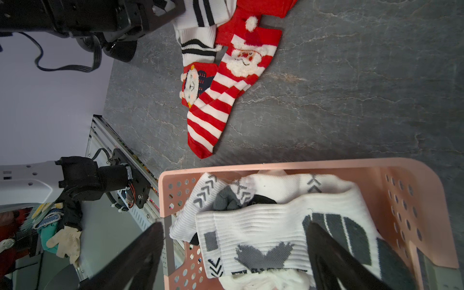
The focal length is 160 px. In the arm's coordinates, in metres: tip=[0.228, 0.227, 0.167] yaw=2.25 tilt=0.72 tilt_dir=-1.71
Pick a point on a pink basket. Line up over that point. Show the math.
Pink basket: pixel (402, 187)
Going straight down, the gripper lands at: (280, 192)
Offset right in the image ~ 0.098 m
Offset up in the image ~ 0.017 m
Image right, in the arm's axes = (cos(yaw), sin(yaw)) = (cos(2.25), sin(2.25)) = (-0.628, 0.778)
Image up, in the arm's axes = (-sin(yaw), cos(yaw)) = (-0.778, -0.628)
Move = offset right * image right + offset up * image up = 0.098 * (-0.628, 0.778) + 0.017 * (-0.778, -0.628) = (-0.075, 0.066) m
Target = tip + move = (0.228, 0.227) + (-0.075, 0.066) = (0.153, 0.293) m
Distance to move = sqrt((-0.075)**2 + 0.066**2) = 0.100 m
Lined up already (within 0.02 m)? 0.100 >= 0.02, so no
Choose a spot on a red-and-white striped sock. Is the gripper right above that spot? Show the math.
Red-and-white striped sock: pixel (250, 52)
Going straight down, the gripper lands at: (280, 192)
Offset right in the image ~ -0.057 m
Offset up in the image ~ 0.185 m
Image right, in the arm's axes = (cos(yaw), sin(yaw)) = (cos(2.25), sin(2.25)) = (-0.628, 0.778)
Image up, in the arm's axes = (-sin(yaw), cos(yaw)) = (-0.778, -0.628)
Move = offset right * image right + offset up * image up = -0.057 * (-0.628, 0.778) + 0.185 * (-0.778, -0.628) = (-0.108, -0.161) m
Target = tip + move = (0.228, 0.227) + (-0.108, -0.161) = (0.120, 0.066) m
Distance to move = sqrt((-0.108)**2 + (-0.161)**2) = 0.194 m
Lined up (within 0.02 m)? 0.194 >= 0.02, so no
